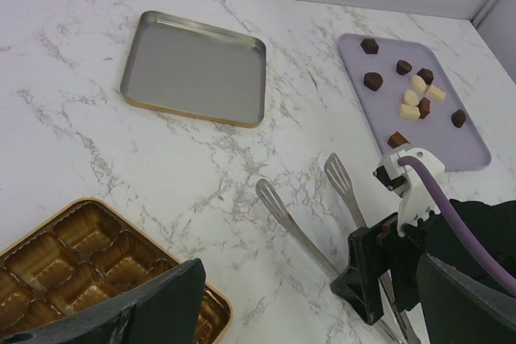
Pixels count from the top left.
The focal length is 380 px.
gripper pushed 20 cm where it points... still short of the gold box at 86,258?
Nope
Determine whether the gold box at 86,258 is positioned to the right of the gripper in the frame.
Nope
